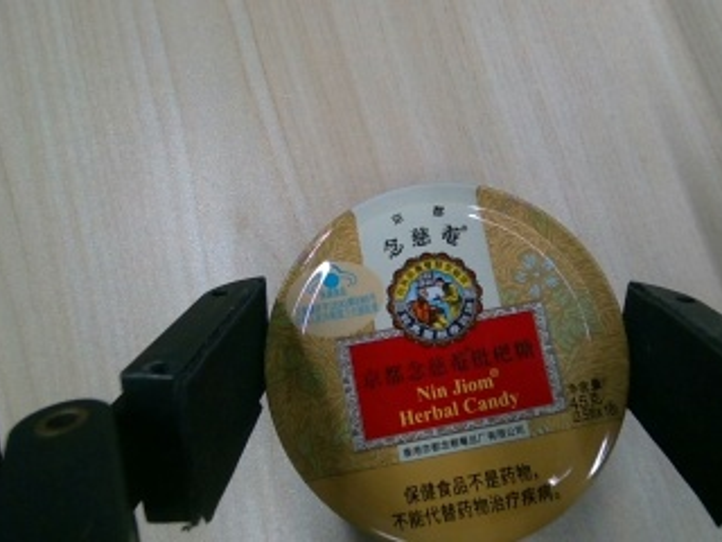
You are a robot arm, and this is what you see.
<question>how far away is the spot at pixel (425,427) from the camera in this shot
1) 4 centimetres
2) 8 centimetres</question>
<answer>2)</answer>
<question>depth from camera for the spot at pixel (359,154)
1) 55 centimetres
2) 26 centimetres
3) 13 centimetres</question>
<answer>3)</answer>
<question>From where the camera stands, is the spot at pixel (443,276) or the spot at pixel (113,170) closer?
1) the spot at pixel (443,276)
2) the spot at pixel (113,170)</question>
<answer>1)</answer>
